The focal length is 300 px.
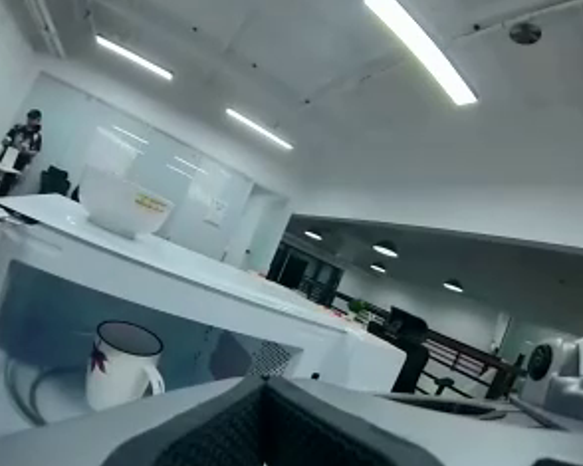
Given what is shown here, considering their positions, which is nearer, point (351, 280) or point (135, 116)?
point (135, 116)

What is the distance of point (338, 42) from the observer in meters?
3.27

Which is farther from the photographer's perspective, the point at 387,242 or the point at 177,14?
the point at 387,242

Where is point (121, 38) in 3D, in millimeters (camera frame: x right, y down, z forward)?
(-2839, -3362, 4122)

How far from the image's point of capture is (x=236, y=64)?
4.36 metres

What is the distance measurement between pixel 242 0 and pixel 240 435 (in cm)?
419.4

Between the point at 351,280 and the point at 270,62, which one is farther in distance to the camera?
the point at 351,280

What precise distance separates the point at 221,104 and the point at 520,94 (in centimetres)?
471.1

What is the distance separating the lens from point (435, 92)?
3.34 meters

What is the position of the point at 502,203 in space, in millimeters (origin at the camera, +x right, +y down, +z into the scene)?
(2231, -310, 2853)

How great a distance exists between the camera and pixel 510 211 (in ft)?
9.06

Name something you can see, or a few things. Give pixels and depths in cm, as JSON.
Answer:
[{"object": "cup", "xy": [123, 367], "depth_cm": 26.2}]

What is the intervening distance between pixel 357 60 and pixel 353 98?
0.77 metres

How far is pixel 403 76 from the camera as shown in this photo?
10.937ft

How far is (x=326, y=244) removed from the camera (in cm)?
582.2

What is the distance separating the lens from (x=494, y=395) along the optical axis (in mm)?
2250

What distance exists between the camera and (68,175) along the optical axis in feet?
13.25

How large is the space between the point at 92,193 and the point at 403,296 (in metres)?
6.51
